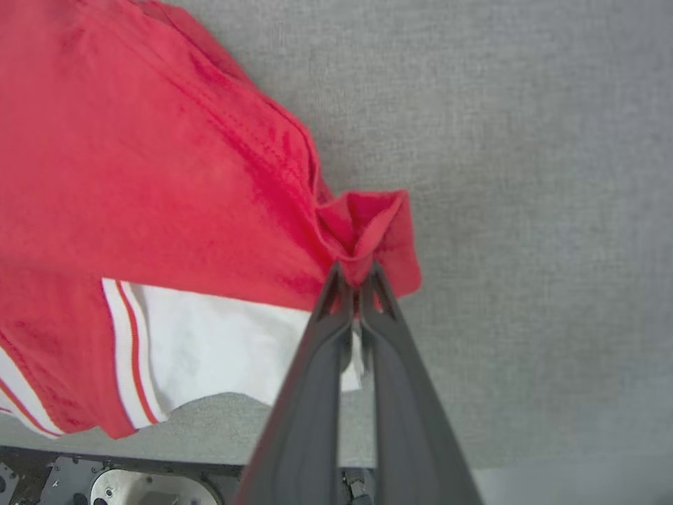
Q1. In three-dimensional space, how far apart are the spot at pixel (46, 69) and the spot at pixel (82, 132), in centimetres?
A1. 3.7 centimetres

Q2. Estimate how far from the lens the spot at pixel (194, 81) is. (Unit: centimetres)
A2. 15.0 centimetres

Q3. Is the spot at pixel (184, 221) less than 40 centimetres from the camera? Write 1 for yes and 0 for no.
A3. 1

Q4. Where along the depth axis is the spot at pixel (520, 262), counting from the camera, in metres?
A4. 0.156 metres

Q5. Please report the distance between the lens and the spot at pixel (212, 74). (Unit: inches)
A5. 5.9 inches

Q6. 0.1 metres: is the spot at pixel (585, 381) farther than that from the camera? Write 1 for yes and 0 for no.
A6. 1

